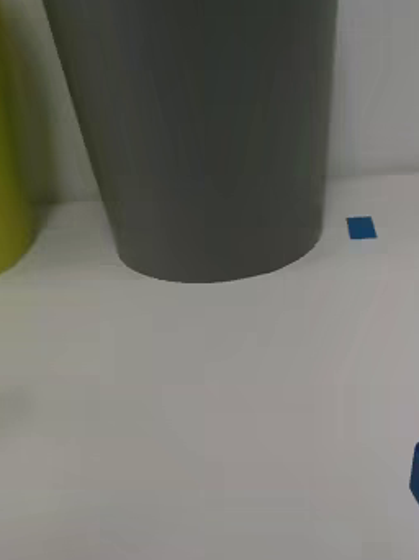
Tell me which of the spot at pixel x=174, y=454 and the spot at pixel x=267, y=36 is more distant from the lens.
spot at pixel x=267, y=36
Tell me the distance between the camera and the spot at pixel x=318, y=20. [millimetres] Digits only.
382
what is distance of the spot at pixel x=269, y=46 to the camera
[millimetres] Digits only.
363
